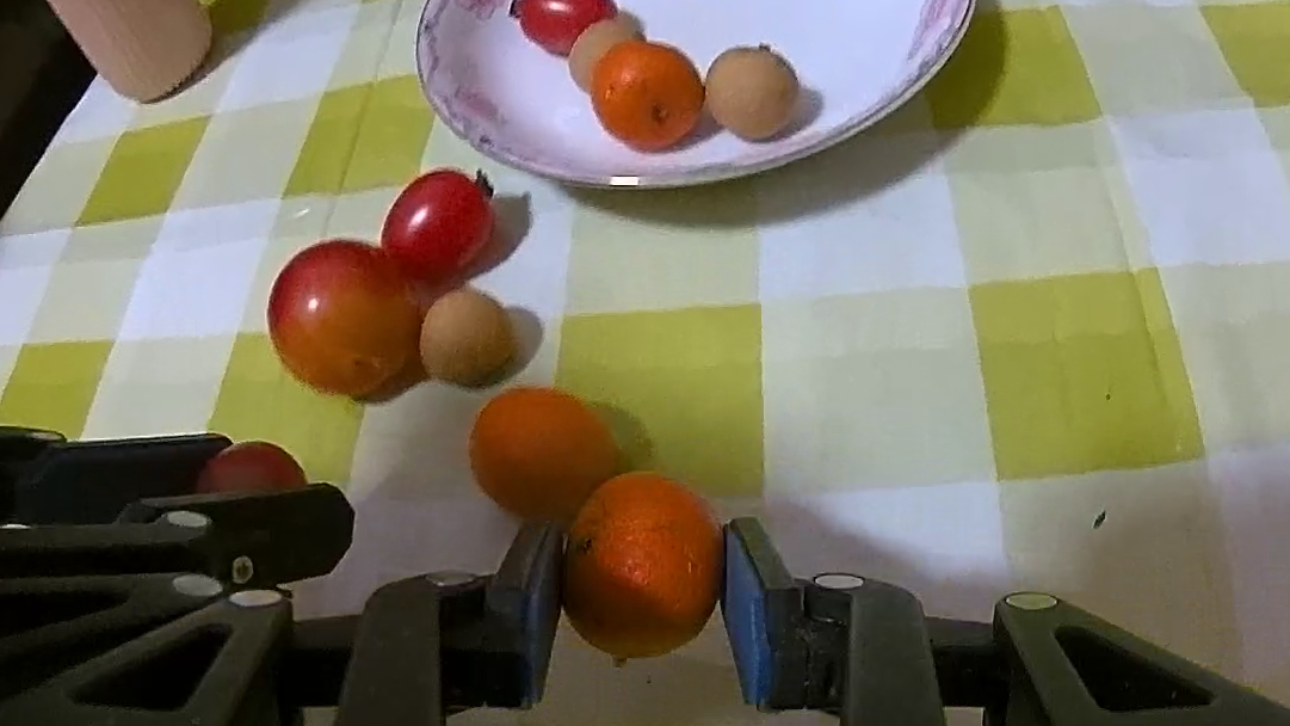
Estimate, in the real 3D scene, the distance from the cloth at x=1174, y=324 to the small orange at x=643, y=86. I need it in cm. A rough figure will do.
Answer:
~16 centimetres
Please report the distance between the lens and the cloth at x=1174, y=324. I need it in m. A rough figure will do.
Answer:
Approximately 0.21 metres.
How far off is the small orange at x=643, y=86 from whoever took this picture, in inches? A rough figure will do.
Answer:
Approximately 10 inches.
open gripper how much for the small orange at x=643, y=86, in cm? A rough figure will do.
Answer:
Approximately 3 centimetres.
